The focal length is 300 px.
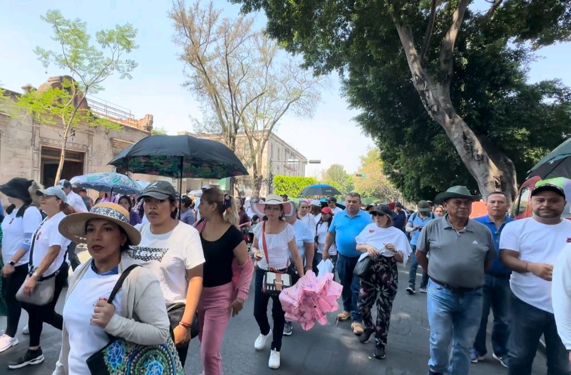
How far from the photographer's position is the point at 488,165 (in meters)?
8.59

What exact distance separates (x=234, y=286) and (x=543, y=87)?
14151mm

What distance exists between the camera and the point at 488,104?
36.9 feet

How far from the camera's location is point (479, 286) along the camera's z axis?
286cm

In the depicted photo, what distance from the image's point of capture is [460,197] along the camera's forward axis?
2938 mm

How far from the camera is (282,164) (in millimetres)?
69875

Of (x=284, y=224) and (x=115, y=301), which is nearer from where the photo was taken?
(x=115, y=301)

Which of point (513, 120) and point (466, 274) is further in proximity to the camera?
point (513, 120)

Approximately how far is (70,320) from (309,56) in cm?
1215

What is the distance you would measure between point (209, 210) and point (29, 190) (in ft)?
7.95

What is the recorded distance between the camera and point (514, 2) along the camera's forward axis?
368 inches

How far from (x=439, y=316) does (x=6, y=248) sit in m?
4.66

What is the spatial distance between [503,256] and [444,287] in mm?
585

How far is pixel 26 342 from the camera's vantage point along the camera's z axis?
363cm

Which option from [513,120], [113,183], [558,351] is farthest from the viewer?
[513,120]

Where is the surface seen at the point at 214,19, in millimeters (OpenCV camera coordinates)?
(-4053, -9566, 17375)

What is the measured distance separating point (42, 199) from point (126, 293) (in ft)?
8.15

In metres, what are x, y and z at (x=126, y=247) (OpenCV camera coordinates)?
(-0.95, 0.36, 1.81)

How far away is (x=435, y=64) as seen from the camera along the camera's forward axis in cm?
1014

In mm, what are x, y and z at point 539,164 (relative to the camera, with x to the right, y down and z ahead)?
(4355, -399, 5223)

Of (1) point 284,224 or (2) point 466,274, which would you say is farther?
(1) point 284,224

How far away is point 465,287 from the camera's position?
281 centimetres

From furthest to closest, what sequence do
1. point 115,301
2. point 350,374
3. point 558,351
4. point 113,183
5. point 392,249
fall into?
point 113,183, point 392,249, point 350,374, point 558,351, point 115,301
